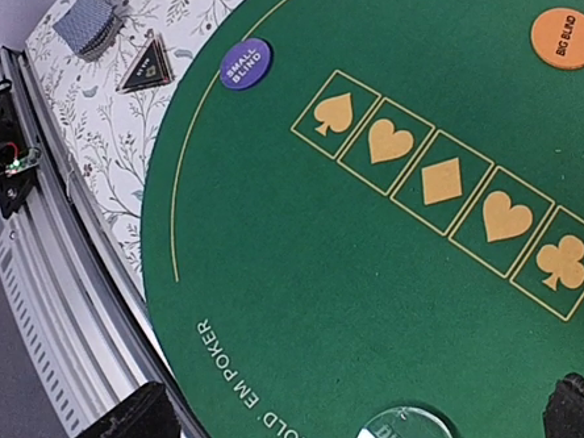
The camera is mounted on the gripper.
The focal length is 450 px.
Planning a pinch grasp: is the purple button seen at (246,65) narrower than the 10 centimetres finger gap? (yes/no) yes
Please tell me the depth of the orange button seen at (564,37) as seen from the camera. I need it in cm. I'd estimate 27.3 centimetres.
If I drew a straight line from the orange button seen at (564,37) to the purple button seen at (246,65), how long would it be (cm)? My estimate is 24.0 centimetres.
